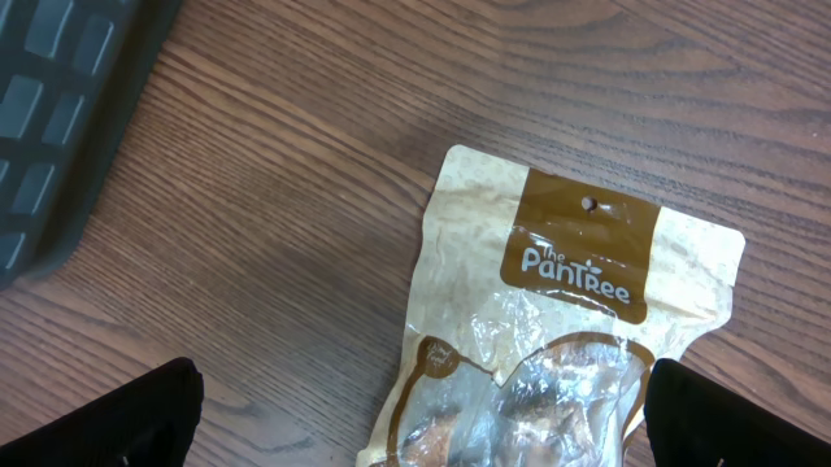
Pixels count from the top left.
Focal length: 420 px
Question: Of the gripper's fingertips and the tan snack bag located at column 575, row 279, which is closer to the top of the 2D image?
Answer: the tan snack bag located at column 575, row 279

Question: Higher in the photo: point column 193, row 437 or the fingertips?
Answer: the fingertips

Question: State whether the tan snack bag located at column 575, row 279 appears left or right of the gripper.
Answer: right

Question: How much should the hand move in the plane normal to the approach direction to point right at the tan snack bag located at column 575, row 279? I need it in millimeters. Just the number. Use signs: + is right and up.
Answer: (75, -34)

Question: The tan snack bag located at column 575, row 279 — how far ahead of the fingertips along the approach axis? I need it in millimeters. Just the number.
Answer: 98

